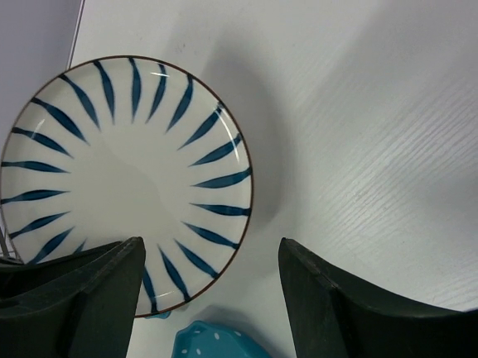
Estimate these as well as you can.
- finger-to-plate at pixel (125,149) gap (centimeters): 14.8
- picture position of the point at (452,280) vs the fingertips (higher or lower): lower
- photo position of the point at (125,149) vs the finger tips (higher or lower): higher
